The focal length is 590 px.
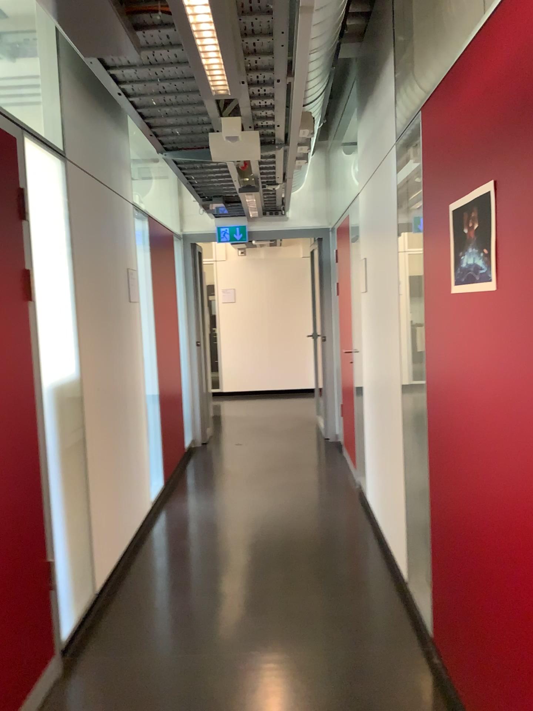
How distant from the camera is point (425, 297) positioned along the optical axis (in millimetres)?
2287

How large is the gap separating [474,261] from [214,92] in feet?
3.90

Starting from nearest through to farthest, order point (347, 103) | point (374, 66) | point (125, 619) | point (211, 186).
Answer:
point (125, 619) < point (374, 66) < point (347, 103) < point (211, 186)

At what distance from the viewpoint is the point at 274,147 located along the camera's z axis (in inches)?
132

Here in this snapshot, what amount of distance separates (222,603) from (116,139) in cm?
266

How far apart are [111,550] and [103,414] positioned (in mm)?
737

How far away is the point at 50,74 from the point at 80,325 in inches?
44.4

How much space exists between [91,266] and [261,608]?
1891 millimetres

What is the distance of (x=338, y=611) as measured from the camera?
2.77 meters

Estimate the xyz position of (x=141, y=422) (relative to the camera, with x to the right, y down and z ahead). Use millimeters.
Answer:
(-853, 465, 4020)

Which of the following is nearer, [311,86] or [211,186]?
[311,86]

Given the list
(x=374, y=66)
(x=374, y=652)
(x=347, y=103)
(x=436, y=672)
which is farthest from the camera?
(x=347, y=103)

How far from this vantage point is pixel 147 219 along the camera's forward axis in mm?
4359

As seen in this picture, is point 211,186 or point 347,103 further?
point 211,186

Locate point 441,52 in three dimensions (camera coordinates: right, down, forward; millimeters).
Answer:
(701, -1212, 2396)

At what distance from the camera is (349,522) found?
386cm

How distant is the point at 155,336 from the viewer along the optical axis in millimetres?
4543

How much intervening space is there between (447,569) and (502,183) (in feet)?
4.32

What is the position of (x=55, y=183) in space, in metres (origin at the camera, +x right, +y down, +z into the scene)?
(-0.94, -0.75, 2.62)

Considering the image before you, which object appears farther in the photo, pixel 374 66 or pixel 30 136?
pixel 374 66

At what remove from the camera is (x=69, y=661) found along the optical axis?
96.0 inches

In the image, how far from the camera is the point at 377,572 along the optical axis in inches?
123

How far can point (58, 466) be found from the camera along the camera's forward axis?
246 centimetres
